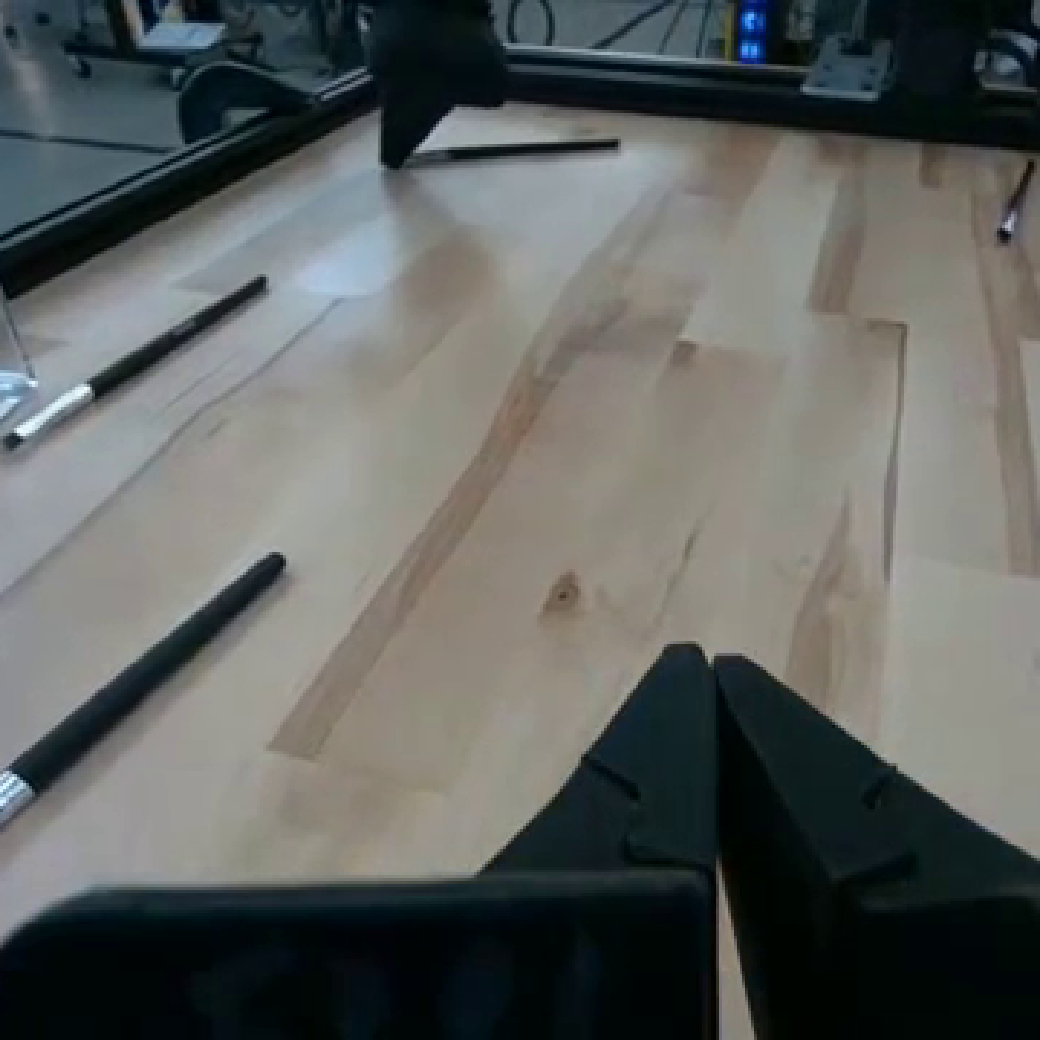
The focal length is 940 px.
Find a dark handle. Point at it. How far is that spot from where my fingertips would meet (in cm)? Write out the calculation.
Where the fingertips would meet: pixel (722, 691), depth ≈ 11.0 cm
Dark handle: pixel (111, 706), depth ≈ 21.0 cm
Forward = object depth - fingertip depth = 21.0 - 11.0 = 10.0 cm
Right of the fingertips ≈ -12.9 cm
Down from the fingertips ≈ 2.1 cm
Straight-line distance = √(forward² + right² + down²) = √(10.0² + (-12.9)² + 2.1²) = 16.5 cm
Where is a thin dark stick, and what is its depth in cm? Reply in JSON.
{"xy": [53, 755], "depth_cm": 19.8}
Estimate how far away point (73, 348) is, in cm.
35.2
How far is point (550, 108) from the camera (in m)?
0.636
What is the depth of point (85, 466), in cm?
29.1
